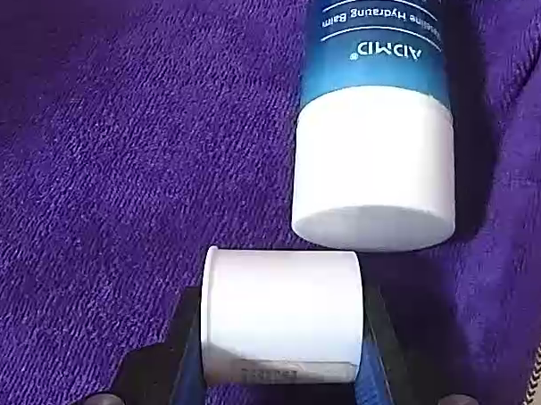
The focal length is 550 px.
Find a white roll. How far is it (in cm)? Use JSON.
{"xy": [281, 316], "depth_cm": 9.9}
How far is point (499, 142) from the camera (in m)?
0.13
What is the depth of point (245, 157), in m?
0.14
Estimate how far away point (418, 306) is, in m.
0.12
